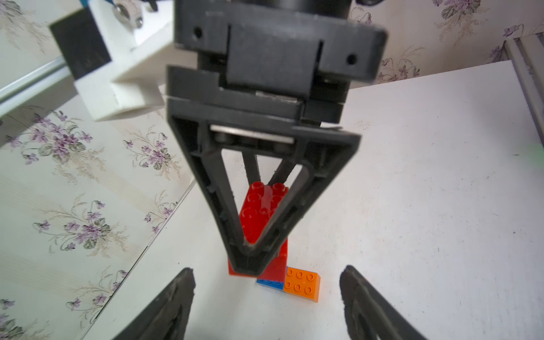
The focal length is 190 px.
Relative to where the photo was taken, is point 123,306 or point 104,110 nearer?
point 104,110

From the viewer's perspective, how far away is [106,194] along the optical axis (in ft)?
1.605

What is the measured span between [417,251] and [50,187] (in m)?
0.697

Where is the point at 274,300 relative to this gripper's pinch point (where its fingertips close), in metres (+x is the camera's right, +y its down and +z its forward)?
(0.008, 0.144, 0.202)

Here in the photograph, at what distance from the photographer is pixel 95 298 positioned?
0.468 metres

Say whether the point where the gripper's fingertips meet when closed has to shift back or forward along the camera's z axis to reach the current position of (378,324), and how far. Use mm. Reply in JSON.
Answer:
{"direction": "back", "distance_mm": 30}

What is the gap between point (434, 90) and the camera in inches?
16.53

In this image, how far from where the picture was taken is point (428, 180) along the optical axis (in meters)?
0.309

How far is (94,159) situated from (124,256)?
250 mm

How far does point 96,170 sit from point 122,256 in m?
0.222

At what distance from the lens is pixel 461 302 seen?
212 millimetres

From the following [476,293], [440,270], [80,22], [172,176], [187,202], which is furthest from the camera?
[172,176]

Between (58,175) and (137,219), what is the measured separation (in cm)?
19.4

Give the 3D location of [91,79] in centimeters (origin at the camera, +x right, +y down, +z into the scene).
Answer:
(-8.5, -4.0, 9.1)

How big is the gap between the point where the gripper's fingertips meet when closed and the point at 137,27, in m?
0.124

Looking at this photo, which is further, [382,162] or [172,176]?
[172,176]

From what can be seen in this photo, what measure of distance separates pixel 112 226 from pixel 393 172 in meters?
0.663

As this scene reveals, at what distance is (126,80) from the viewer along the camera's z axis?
0.320 feet

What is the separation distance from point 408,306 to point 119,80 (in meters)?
0.339

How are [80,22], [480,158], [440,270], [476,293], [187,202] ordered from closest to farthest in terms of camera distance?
[80,22] < [476,293] < [440,270] < [480,158] < [187,202]

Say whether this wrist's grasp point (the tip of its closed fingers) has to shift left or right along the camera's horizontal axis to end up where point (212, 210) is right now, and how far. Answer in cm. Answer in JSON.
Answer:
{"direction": "left", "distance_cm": 2.5}

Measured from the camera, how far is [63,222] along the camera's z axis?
0.430 meters

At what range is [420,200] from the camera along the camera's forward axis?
0.968ft

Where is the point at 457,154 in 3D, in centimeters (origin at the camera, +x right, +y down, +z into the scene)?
(31.2, -2.0, 31.5)

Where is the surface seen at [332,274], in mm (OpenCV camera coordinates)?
(95, 149, 284)

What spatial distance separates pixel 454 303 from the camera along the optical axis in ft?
0.701

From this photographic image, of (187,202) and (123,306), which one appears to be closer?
(123,306)
